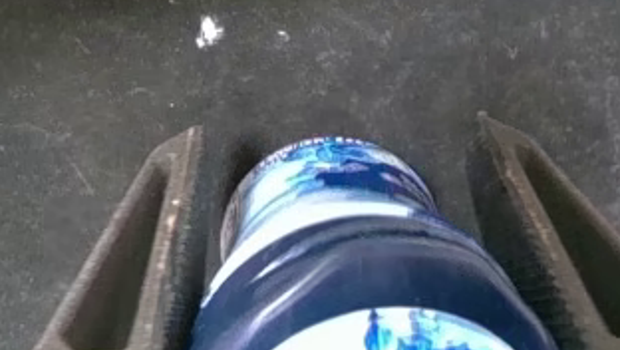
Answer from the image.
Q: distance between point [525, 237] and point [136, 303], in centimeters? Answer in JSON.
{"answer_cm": 5.5}
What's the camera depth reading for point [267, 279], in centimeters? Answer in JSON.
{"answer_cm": 6.9}
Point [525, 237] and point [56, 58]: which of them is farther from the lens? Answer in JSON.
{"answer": "point [56, 58]"}
